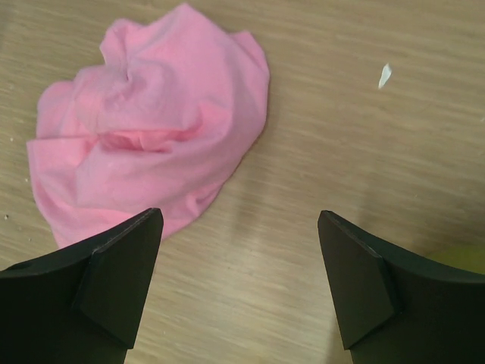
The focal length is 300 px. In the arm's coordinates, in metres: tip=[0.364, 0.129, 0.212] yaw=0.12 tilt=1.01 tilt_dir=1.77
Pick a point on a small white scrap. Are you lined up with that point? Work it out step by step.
Small white scrap: at (385, 74)
Where the gripper would land if lowered vertically: (262, 218)
Gap right in the image ≈ 0.145 m
Gap up in the image ≈ 0.168 m
Image right, in the arm's axes = (cos(yaw), sin(yaw)) = (cos(0.12), sin(0.12)) = (0.993, 0.120)
Image up, in the arm's axes = (-sin(yaw), cos(yaw)) = (-0.120, 0.993)
Move = gap right × image right + gap up × image up = 0.145 × (0.993, 0.120) + 0.168 × (-0.120, 0.993) = (0.124, 0.184) m
Goal = tip + move = (0.364, 0.129) + (0.124, 0.184) = (0.488, 0.313) m
Length of the move = √(0.124² + 0.184²) = 0.222 m
Lined up (within 0.02 m)? 0.222 ≥ 0.02, so no
